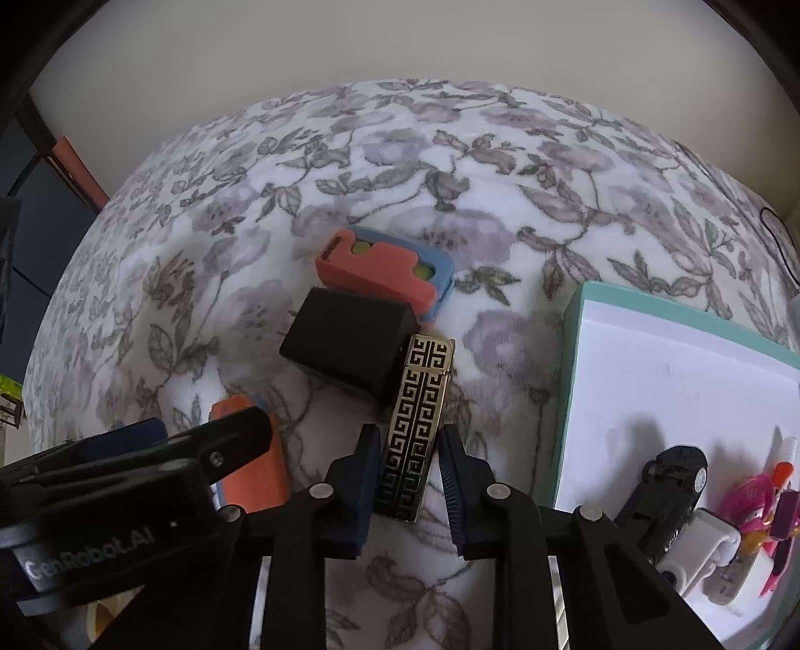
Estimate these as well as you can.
Does the black plug charger measure more than 2 cm in width? Write 1 for yes and 0 for no. Answer: 1
To reach the teal-rimmed white tray at pixel (x=569, y=375), which way would the gold-and-black patterned lighter need to slide across the image, right or left? Answer: right
Across the image, toward the black plug charger, which way does the teal-rimmed white tray at pixel (x=569, y=375) need to go? Left or right? Answer: left
relative to the orange-and-blue block at pixel (x=380, y=273), is the teal-rimmed white tray at pixel (x=569, y=375) left or right in the picture? Answer: right
Toward the teal-rimmed white tray at pixel (x=569, y=375), does the orange-and-blue block at pixel (x=380, y=273) need to move up or down in the image? Answer: down
Which direction on screen, down or up, brings the gold-and-black patterned lighter to the orange-and-blue block at pixel (x=380, y=273)? Answer: up
